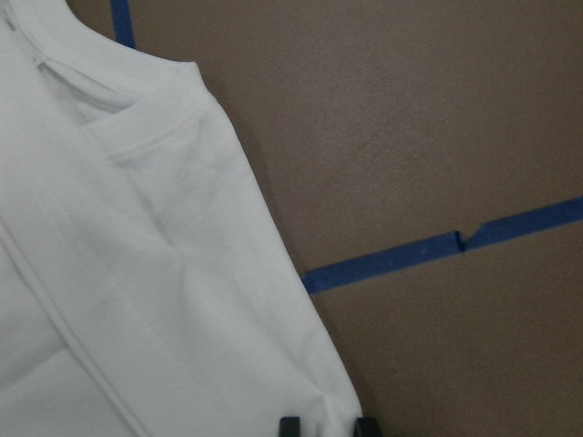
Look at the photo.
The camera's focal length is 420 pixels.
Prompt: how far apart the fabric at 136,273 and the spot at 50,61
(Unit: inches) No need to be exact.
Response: 5in

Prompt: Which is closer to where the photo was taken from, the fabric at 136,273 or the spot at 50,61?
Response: That's the fabric at 136,273.

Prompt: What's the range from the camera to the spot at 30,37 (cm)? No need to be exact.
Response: That's 22cm.

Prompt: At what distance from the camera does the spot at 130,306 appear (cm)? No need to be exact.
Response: That's 17cm.

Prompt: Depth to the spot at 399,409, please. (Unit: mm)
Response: That's 161mm.

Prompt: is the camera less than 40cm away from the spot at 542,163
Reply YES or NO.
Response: YES

